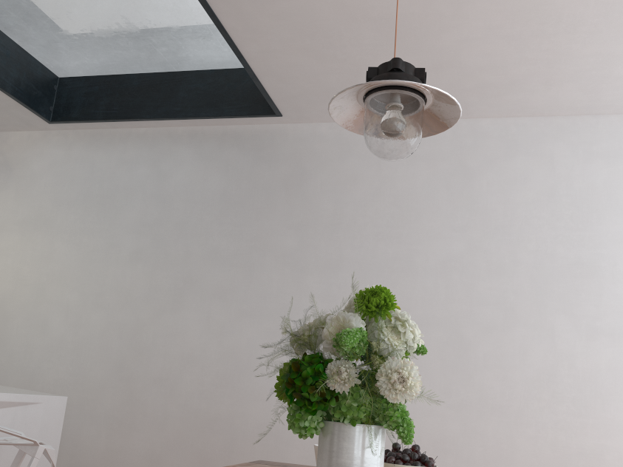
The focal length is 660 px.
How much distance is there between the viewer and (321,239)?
359 cm

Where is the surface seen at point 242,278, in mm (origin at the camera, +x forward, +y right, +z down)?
(3639, -386, 253)

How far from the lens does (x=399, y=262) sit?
344cm

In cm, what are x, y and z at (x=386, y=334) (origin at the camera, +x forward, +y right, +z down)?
(122, 14, 19)

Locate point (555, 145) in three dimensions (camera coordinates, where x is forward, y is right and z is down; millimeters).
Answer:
(3404, 1266, -454)

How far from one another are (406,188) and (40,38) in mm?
2225

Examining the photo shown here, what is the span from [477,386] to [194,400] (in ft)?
4.88

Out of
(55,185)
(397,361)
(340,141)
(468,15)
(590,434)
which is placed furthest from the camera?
(55,185)

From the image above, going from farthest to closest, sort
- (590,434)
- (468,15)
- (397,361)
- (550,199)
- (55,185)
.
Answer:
(55,185)
(550,199)
(590,434)
(468,15)
(397,361)

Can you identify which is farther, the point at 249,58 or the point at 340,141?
the point at 340,141

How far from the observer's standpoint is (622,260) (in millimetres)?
3171

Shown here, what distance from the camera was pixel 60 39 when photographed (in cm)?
372

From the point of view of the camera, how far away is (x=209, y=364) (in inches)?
140

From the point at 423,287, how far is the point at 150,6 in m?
1.99

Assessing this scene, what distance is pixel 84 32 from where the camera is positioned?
3.63 m

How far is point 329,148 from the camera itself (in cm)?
372

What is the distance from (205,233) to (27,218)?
1216mm

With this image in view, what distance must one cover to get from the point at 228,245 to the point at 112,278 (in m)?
0.74

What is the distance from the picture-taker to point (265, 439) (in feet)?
11.0

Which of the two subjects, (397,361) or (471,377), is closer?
(397,361)

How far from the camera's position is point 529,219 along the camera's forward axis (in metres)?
3.34

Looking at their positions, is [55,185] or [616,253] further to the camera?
[55,185]

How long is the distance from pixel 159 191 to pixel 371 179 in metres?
1.28
